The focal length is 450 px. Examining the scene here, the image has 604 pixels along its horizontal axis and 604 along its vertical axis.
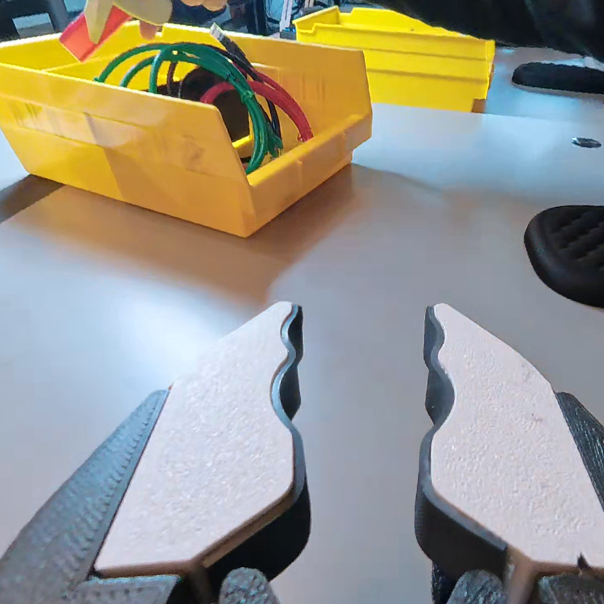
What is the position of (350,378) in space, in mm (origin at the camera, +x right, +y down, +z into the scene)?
(31, 45, 254)

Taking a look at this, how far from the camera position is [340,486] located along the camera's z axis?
0.662 ft

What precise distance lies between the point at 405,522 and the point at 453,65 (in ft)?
2.15

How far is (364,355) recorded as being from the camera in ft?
0.88

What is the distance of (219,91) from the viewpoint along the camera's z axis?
0.46 meters

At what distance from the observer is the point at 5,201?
457mm

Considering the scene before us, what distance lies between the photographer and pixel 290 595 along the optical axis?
6.61 inches

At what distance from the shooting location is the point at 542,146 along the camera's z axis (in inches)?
20.51

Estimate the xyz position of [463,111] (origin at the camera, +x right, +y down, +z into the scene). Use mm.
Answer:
(234, -262, 632)

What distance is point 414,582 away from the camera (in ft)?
0.54

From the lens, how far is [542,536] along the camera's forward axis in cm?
5.8

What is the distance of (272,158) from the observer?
18.09 inches

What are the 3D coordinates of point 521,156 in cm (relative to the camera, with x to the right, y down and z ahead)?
(25.5, -16.3, 50.1)
